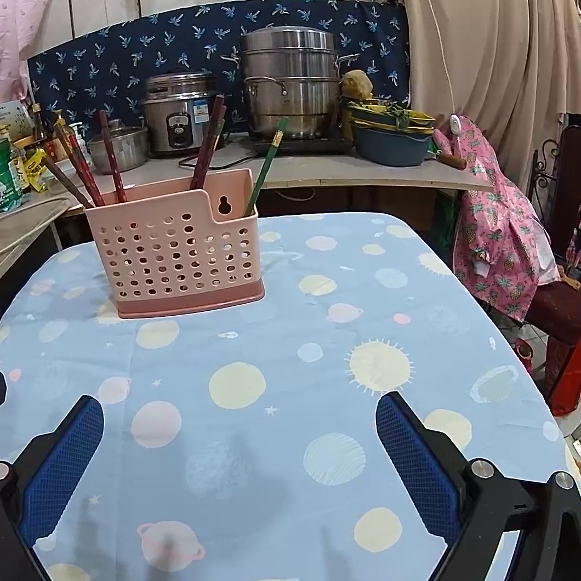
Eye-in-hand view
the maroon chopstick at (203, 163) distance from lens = 35.3 cm
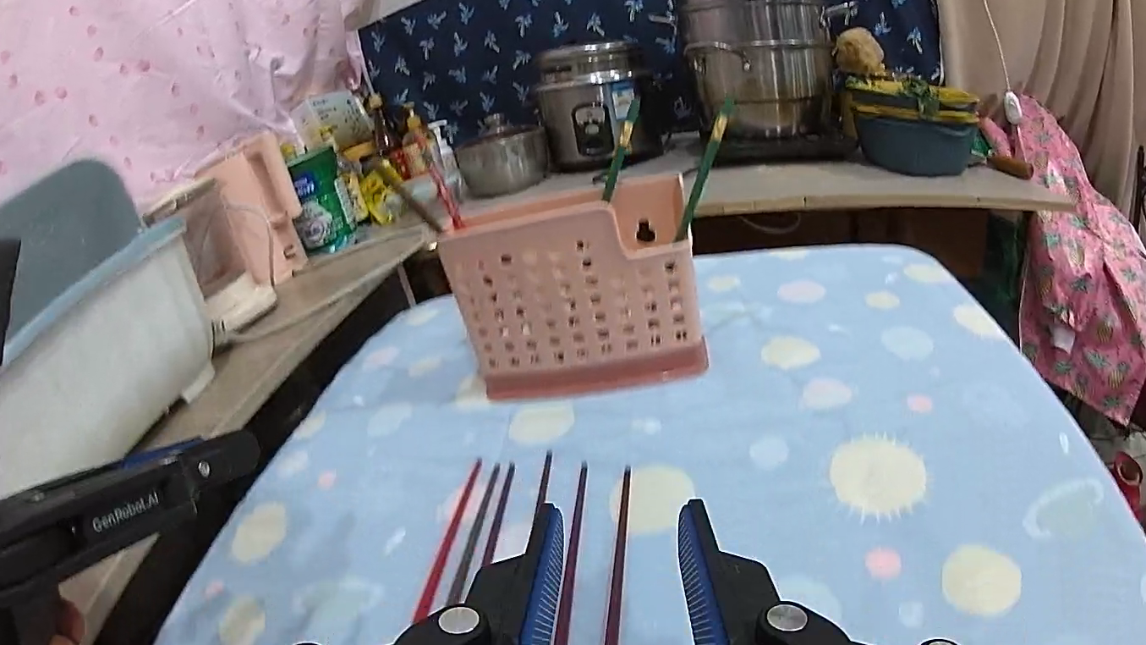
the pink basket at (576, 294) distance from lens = 37.3 cm
